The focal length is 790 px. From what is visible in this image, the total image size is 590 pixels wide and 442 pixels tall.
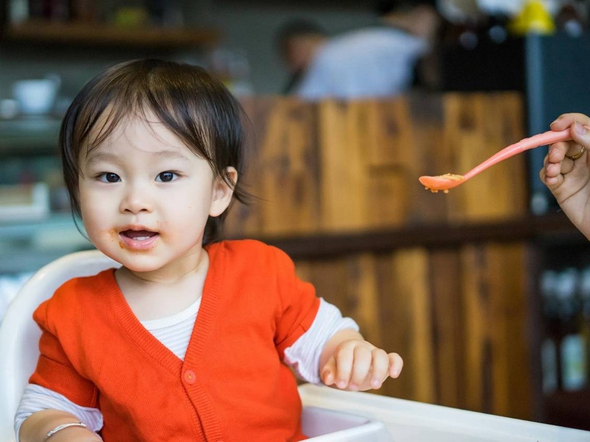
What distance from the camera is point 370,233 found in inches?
90.8

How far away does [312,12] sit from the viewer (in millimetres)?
4106

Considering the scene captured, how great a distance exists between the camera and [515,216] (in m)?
2.49

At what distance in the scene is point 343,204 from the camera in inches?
90.5

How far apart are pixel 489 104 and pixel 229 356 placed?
173 cm

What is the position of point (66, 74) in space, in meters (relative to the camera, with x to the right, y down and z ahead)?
(-1.00, -0.64, 3.44)

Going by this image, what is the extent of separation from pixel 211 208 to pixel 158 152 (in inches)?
5.4

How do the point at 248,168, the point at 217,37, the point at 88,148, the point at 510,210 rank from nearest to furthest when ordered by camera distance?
the point at 88,148, the point at 248,168, the point at 510,210, the point at 217,37

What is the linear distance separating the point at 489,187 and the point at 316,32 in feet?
5.27

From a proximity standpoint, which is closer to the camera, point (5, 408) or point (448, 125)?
point (5, 408)

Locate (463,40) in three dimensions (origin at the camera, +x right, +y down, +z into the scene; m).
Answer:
(0.55, -0.59, 2.58)

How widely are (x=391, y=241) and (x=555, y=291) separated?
0.94 m

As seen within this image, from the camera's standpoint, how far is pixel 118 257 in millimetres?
882

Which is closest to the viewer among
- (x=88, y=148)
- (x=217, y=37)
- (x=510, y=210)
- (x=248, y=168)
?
(x=88, y=148)

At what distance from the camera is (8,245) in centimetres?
226

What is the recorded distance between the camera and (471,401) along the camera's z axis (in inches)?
95.8

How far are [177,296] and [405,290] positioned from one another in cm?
147

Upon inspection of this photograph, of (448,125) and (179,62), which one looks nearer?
(179,62)

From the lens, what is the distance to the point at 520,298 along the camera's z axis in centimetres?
249

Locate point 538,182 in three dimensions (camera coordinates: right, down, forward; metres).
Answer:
(0.75, -0.12, 2.44)

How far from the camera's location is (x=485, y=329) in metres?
2.46

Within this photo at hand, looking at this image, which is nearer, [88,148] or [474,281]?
[88,148]

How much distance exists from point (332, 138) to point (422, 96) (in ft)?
1.08
